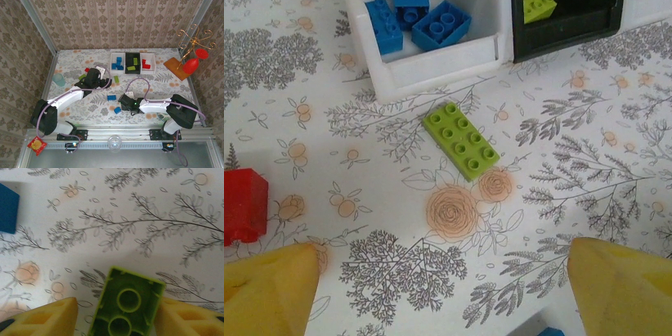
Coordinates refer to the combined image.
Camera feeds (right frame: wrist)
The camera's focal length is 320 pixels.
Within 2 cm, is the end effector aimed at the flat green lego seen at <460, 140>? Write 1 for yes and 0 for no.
0

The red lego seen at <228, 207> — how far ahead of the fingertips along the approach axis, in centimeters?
8.7 cm

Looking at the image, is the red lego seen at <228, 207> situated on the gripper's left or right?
left

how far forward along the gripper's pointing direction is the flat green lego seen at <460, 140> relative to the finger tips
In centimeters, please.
16.1 cm

